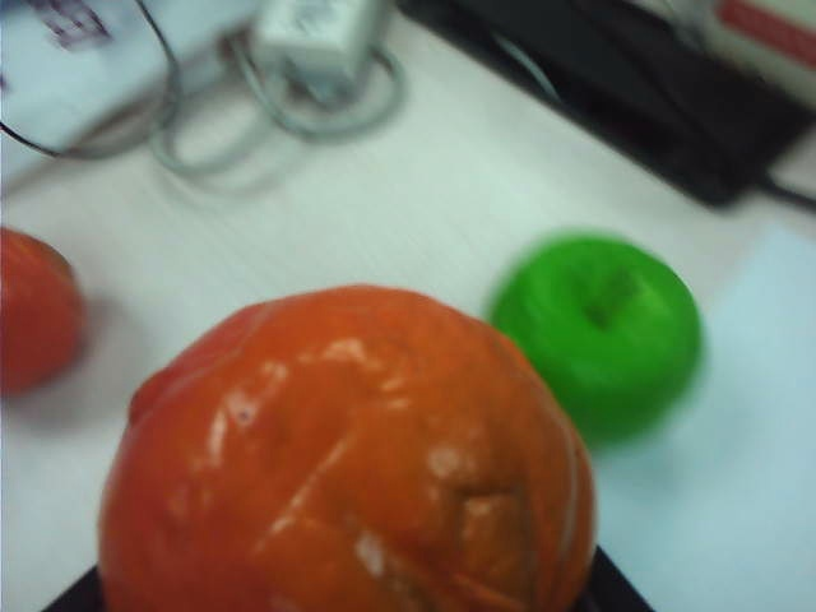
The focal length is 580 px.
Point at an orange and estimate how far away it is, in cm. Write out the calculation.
Pixel: (43, 306)
Endpoints: (42, 241), (42, 381)
Apparent size = 381 - 241 = 140 px
True size ≈ 6.3 cm
Distance = focal length · true size / apparent size = 580 · 6.3 / 140 = 26.1 cm
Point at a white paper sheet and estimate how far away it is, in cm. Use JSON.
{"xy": [709, 500], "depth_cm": 23.1}
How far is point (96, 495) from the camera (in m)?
0.251
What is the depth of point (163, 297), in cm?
30.2
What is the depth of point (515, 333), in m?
0.206
